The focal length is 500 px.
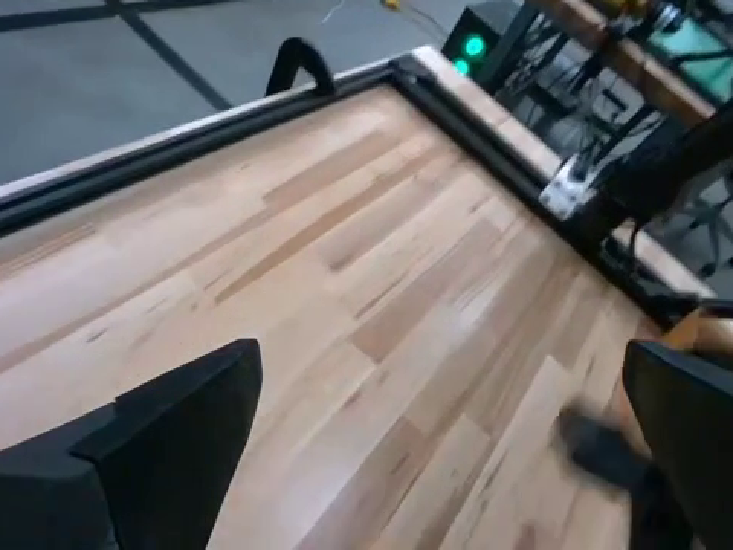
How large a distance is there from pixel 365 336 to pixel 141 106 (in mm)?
1607

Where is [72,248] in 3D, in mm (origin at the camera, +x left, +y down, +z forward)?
(234, -21, 411)

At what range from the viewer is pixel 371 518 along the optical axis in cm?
37.8

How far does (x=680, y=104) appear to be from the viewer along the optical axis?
136.1cm

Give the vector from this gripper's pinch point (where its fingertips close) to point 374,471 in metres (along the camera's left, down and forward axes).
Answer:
(0.011, 0.139, 0.292)

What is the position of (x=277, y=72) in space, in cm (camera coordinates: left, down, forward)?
(11.8, -27.0, 67.2)

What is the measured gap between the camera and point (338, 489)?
38.1 cm

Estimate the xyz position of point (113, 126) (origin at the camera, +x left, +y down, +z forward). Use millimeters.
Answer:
(807, -478, 1645)

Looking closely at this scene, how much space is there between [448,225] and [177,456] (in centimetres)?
55.6

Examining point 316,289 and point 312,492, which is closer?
point 312,492

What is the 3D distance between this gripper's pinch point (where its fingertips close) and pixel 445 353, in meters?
0.396

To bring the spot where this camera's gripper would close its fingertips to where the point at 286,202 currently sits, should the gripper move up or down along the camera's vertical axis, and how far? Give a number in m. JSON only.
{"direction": "up", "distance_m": 0.096}

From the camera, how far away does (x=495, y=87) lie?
6.829 feet

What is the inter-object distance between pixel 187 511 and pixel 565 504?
1.516ft

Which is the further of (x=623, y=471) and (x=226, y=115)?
(x=226, y=115)

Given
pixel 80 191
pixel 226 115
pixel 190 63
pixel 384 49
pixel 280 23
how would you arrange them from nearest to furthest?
pixel 80 191, pixel 226 115, pixel 190 63, pixel 280 23, pixel 384 49

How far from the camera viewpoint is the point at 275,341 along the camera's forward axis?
1.421ft

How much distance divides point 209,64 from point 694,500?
2196 mm

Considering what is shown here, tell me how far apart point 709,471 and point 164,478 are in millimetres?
87

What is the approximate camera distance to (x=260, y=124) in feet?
1.857

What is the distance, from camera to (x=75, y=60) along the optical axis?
174.0 centimetres

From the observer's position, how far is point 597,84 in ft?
9.421

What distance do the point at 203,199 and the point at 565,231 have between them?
19.01 inches

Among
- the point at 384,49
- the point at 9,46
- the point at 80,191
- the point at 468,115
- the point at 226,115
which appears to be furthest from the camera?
the point at 384,49

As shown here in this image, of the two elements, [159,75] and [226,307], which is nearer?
[226,307]

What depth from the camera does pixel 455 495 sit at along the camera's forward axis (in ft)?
1.354

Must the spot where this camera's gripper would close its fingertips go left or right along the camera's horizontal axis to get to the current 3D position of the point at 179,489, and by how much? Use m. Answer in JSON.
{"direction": "left", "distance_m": 0.047}
